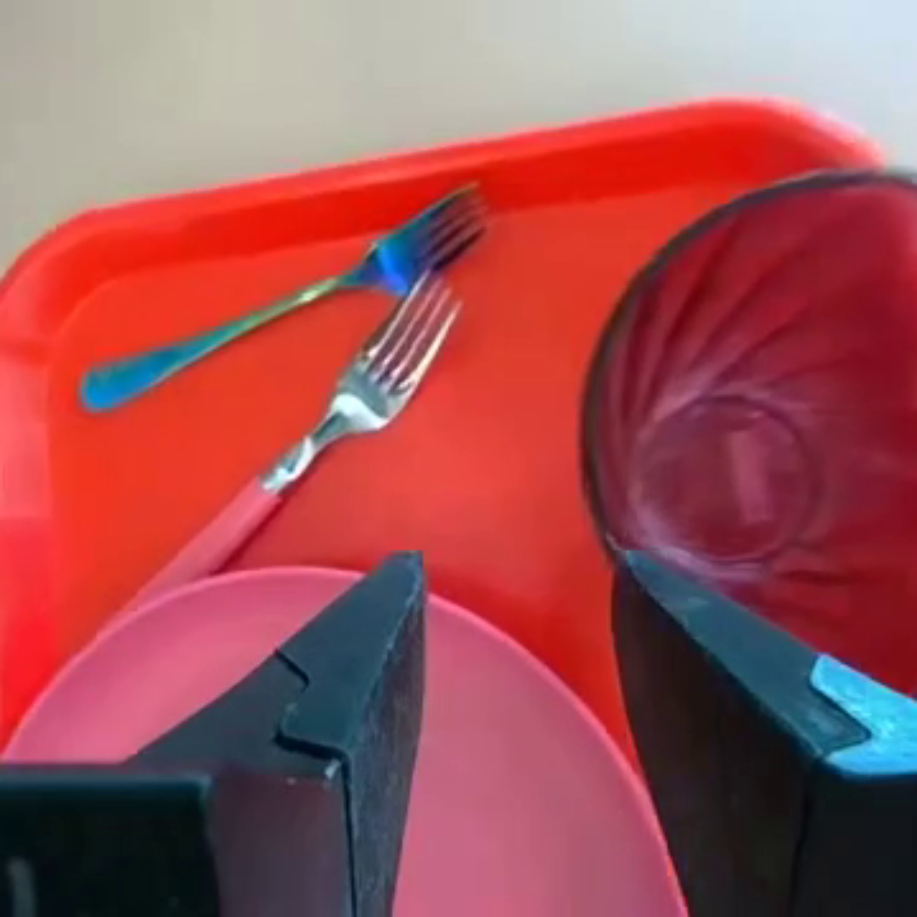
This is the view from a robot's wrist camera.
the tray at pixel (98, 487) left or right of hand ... left
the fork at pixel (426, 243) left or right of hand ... left
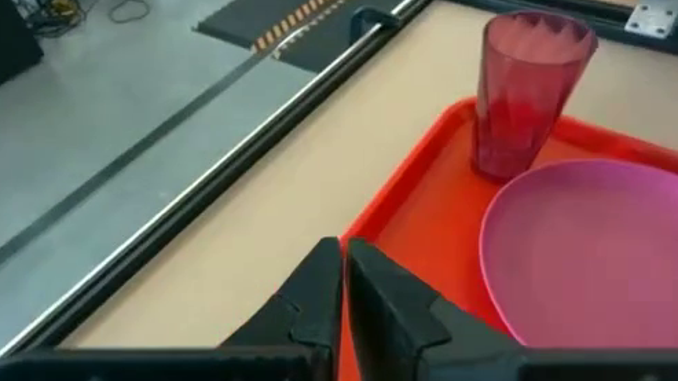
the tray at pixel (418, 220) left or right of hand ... right
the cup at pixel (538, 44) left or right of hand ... right
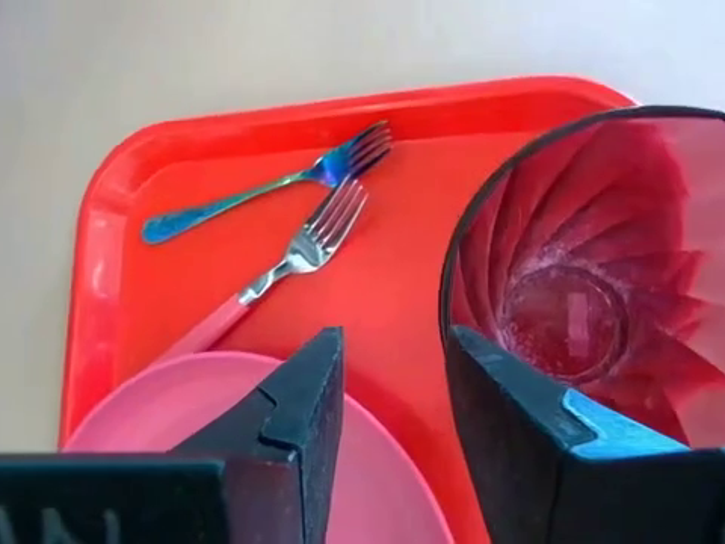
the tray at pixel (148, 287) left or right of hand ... left
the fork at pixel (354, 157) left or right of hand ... left
